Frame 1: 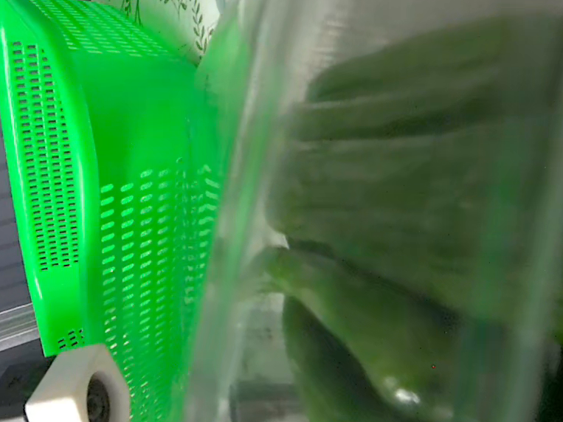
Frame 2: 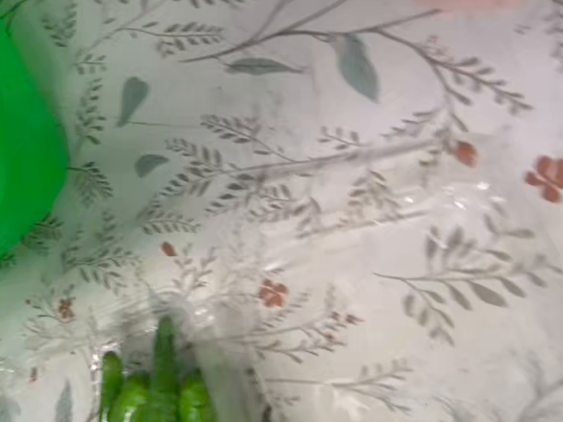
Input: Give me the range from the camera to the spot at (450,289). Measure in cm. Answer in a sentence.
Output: That's 24.5 centimeters.
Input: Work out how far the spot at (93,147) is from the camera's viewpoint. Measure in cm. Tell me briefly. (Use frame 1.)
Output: Approximately 22.9 centimeters.
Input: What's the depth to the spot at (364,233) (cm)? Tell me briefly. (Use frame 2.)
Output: Close to 25.4 centimeters.
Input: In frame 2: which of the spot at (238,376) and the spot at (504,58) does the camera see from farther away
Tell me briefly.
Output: The spot at (238,376), I'd say.
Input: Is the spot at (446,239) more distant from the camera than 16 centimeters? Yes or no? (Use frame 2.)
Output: Yes
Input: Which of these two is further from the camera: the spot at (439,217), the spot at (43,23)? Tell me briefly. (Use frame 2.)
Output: Probably the spot at (43,23).
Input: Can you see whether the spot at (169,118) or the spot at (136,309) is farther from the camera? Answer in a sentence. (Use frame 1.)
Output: It would be the spot at (136,309).
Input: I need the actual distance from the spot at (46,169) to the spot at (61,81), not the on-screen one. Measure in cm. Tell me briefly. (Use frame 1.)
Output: roughly 28.0 centimeters
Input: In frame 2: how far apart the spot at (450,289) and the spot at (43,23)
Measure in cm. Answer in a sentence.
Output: They're about 28.7 centimeters apart.
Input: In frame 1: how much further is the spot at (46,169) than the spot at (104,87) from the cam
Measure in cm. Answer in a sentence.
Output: The spot at (46,169) is farther by 23.0 centimeters.
